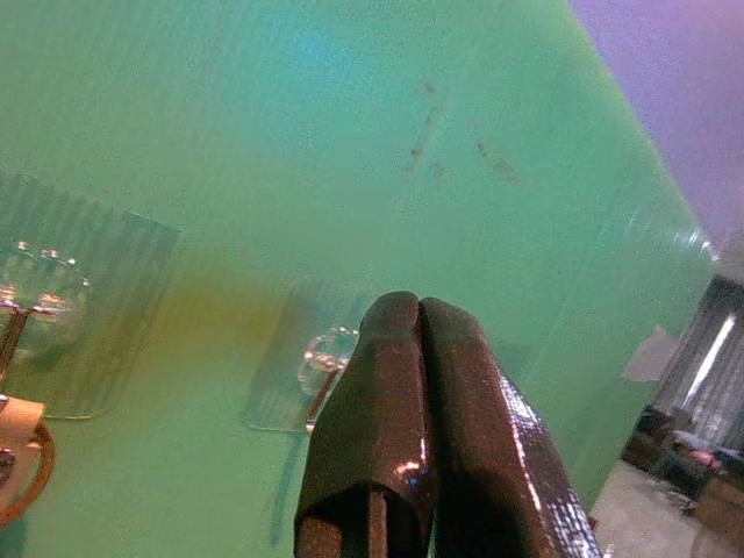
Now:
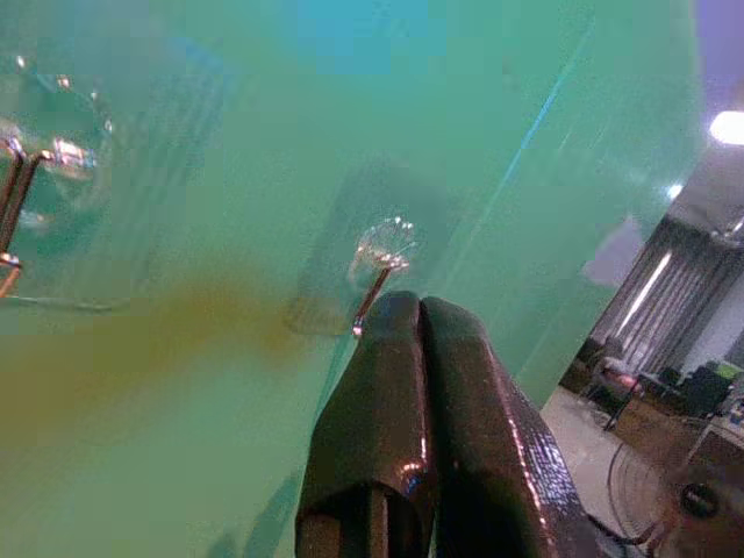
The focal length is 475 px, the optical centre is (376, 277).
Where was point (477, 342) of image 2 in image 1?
on the gripper
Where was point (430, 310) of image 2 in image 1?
on the gripper
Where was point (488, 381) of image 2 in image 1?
on the gripper
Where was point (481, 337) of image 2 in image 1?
on the gripper
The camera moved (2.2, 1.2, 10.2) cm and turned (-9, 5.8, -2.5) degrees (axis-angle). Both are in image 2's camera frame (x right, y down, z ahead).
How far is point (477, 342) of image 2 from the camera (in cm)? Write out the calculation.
In image 1: it moves with the camera, so can't triangulate
Estimated depth ≈ 7.7 cm
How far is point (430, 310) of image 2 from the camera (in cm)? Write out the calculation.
In image 1: it moves with the camera, so can't triangulate
Estimated depth ≈ 8.9 cm
